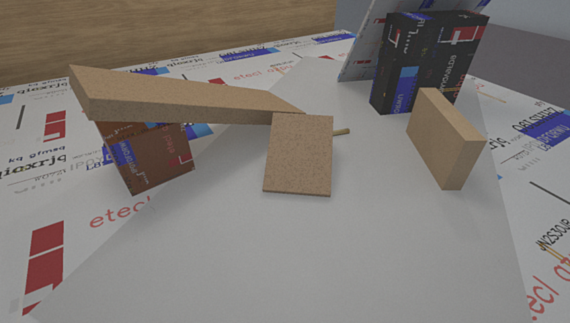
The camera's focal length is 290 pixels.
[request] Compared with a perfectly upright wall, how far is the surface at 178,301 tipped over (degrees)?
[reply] 90
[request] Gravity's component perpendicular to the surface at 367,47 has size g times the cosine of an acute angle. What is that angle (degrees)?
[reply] 57
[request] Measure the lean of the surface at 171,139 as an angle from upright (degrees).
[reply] 0
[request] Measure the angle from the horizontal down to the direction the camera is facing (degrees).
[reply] 39
